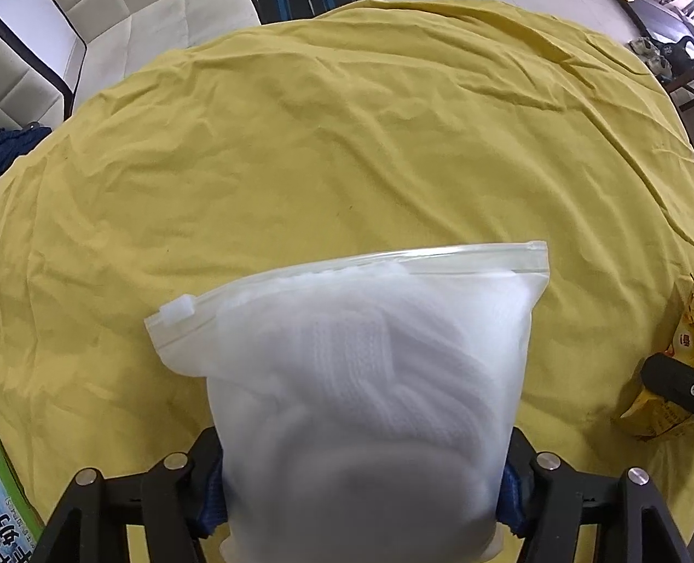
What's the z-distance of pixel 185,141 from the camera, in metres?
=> 0.116 m
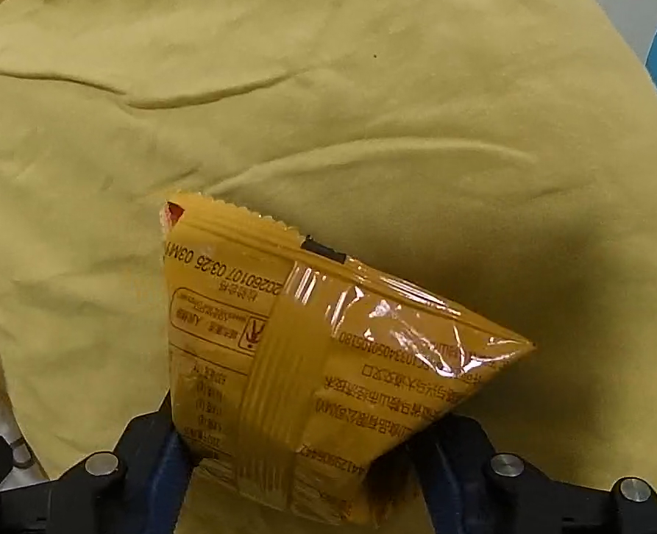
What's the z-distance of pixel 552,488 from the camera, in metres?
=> 0.069 m
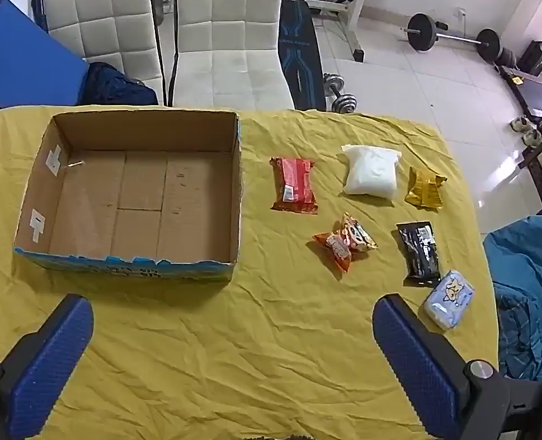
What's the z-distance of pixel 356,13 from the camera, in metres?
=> 1.914 m
